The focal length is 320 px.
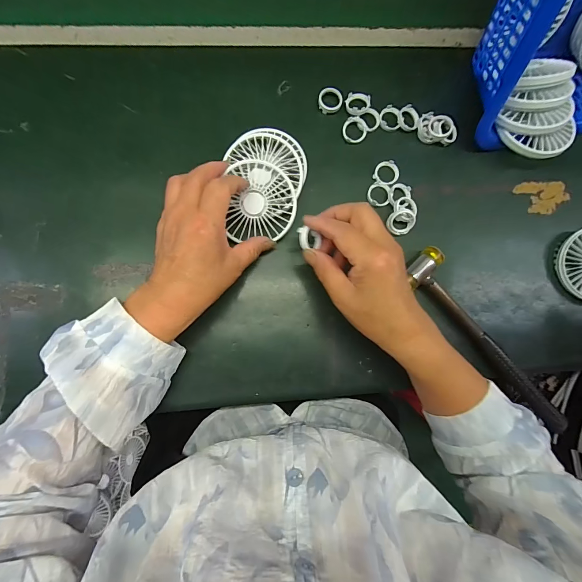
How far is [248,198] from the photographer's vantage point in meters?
0.331

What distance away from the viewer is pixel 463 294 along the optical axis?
37.2 cm

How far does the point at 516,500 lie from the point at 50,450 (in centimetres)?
36.9

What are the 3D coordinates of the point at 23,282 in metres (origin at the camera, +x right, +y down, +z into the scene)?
(-0.279, -0.009, 0.330)

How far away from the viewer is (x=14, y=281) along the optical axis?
0.329 meters

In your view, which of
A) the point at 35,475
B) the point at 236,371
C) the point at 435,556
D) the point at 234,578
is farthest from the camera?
the point at 236,371

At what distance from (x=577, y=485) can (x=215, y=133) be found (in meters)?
0.487

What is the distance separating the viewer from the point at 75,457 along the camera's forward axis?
25.3cm

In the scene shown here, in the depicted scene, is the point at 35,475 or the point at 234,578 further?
the point at 35,475

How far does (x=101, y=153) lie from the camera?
0.348m

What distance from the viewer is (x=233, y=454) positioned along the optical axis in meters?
0.283

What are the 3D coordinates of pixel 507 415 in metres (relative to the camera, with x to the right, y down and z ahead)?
(0.196, 0.112, 0.287)

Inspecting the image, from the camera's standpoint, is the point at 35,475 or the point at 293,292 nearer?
the point at 35,475

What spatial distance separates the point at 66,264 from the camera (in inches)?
13.33

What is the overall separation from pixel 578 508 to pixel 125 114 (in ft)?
1.826

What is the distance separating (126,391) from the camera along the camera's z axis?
0.270 m

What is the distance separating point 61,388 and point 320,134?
1.172 feet

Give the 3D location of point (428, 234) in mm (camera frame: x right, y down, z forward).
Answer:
(160, -65, 368)

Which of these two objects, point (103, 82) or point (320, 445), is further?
point (103, 82)

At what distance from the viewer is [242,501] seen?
236mm

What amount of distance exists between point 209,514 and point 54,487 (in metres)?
0.135

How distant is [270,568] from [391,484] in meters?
0.102

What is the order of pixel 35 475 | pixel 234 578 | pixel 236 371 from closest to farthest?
1. pixel 234 578
2. pixel 35 475
3. pixel 236 371
